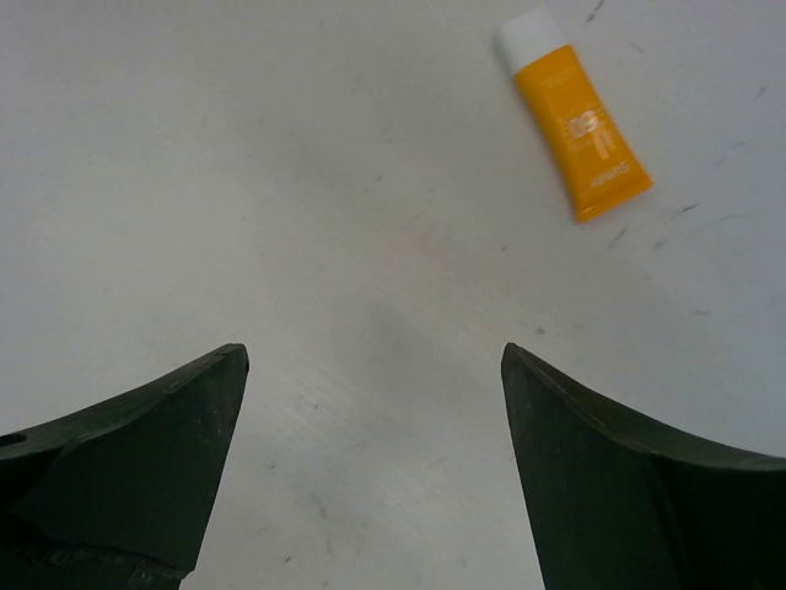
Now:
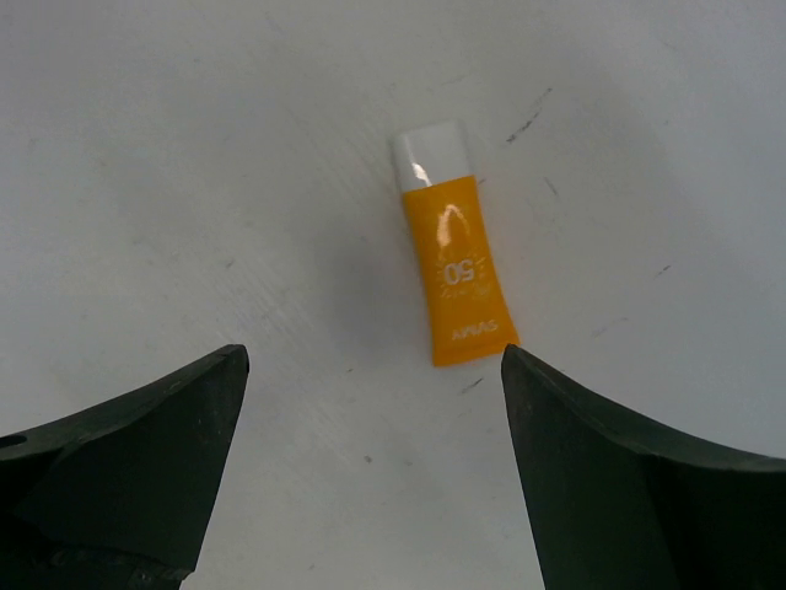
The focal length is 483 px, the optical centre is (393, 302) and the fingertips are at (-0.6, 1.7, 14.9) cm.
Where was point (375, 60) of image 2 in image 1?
out of view
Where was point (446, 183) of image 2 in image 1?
[547, 56]
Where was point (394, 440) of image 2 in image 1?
[561, 306]
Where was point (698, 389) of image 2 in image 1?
out of view
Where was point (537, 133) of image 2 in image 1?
[610, 8]
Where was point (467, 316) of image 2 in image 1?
[600, 163]
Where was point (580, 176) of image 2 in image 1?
[657, 32]
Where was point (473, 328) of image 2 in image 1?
[608, 174]
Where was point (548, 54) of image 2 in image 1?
out of view
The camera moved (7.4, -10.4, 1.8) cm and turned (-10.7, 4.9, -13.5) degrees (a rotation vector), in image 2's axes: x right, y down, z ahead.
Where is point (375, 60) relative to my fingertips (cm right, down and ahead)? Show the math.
In image 1: out of view, so can't triangulate
Estimated depth ≈ 22.7 cm
Right of the camera = (x - centre x) · depth / focal length = (375 - 393) · 22.7 / 483 = -0.8 cm
Down from the camera = (y - centre y) · depth / focal length = (60 - 302) · 22.7 / 483 = -11.4 cm
Offset = (right, down, depth) - fingertips = (-0.8, -11.4, 22.7) - (-0.6, 1.7, 14.9) = (-0.2, -13.1, 7.8) cm
Between the fingers? no
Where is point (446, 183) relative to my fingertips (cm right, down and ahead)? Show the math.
In image 1: (547, 56)
Lens distortion: small
Without the rotation = (547, 56) rotated by (10.7, -4.9, 13.5) degrees = (586, -16)
Parallax in y = -16 - 183 = -199 px
Pixels from centre = -16 - 302 = -318 px
Depth = (focal length · move down - pixels from centre · move ahead) / parallax = (483 · (-10.4) - (-318) · 1.8) / (-199) = (-5023.2 - (-572.4)) / (-199) = -4450.8 / (-199) = 22.4 cm
Right of the camera = (x - centre x) · depth / focal length = (446 - 393) · 22.4 / 483 = 2.5 cm
Down from the camera = (y - centre y) · depth / focal length = (183 - 302) · 22.4 / 483 = -5.5 cm
Offset = (right, down, depth) - fingertips = (2.5, -5.5, 22.4) - (-0.6, 1.7, 14.9) = (3.1, -7.2, 7.5) cm
Between the fingers? no
